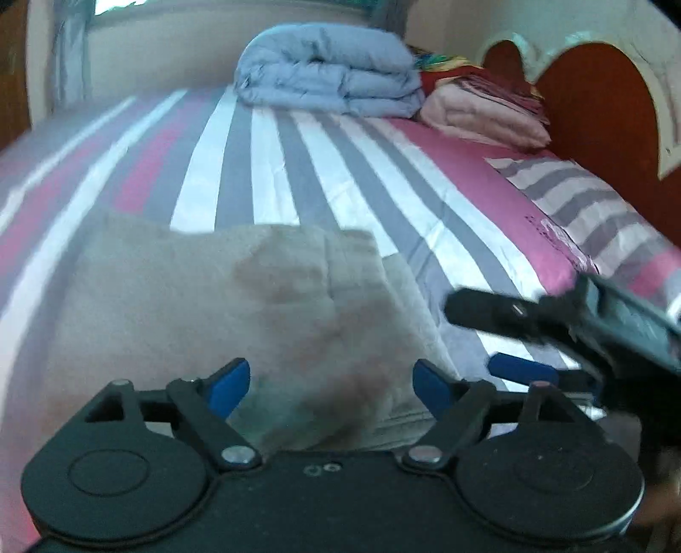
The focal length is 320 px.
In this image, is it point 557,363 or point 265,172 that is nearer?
point 557,363

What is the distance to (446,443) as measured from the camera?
2.46 inches

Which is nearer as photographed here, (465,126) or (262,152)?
(262,152)

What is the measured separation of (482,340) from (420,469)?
0.835ft

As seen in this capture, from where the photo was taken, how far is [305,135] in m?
0.598

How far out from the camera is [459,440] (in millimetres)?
63

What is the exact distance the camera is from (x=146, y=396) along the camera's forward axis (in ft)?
0.269

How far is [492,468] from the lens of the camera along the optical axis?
0.166 ft

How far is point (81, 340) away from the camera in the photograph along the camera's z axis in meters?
0.200

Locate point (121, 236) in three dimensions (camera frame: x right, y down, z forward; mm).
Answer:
(-230, -57, 285)

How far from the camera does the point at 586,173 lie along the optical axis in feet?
1.995

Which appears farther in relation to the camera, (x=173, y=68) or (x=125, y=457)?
(x=173, y=68)

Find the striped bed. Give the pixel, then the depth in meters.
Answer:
[383, 179], 0.495 meters

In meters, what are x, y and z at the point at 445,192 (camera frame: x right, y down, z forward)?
(0.201, -0.169, 0.509)

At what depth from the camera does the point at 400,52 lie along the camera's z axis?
698mm

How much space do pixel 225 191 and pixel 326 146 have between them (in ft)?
0.839

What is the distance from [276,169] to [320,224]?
16.0cm

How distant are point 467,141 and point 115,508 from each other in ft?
3.497
